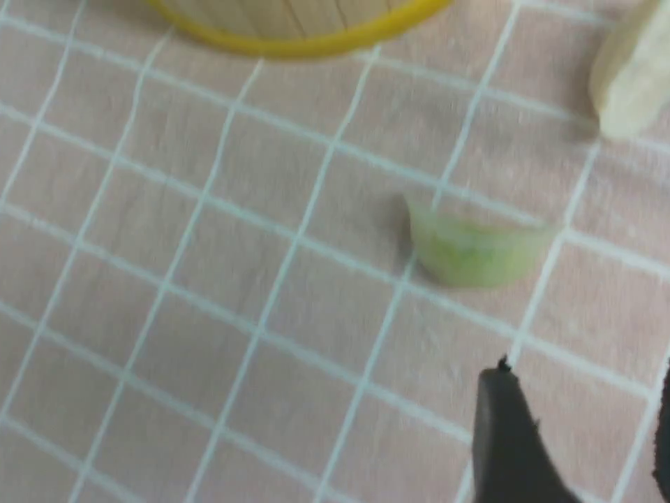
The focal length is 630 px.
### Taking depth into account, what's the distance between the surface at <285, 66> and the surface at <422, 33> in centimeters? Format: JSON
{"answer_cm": 6.1}

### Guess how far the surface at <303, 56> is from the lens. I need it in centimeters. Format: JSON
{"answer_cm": 27.7}

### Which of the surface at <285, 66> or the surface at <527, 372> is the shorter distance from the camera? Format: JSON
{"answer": "surface at <527, 372>"}

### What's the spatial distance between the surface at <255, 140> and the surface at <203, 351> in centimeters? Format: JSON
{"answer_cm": 9.4}

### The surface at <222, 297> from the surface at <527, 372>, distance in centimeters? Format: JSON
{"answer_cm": 12.8}

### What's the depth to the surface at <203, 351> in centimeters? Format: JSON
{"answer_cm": 26.9}

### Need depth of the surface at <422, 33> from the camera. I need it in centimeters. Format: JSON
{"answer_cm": 27.0}

